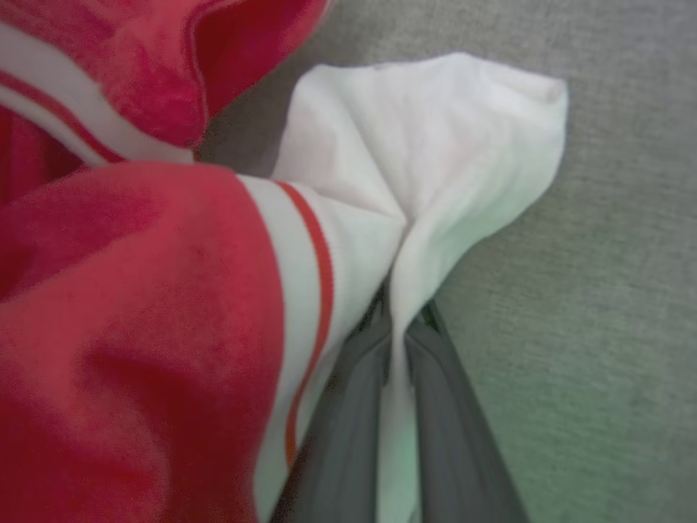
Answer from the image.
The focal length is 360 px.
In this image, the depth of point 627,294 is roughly 8 cm.
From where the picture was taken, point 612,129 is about 8 cm away.
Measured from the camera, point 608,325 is 8 cm away.
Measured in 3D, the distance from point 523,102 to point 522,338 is 6 cm.
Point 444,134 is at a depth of 9 cm.
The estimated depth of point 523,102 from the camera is 9 cm.
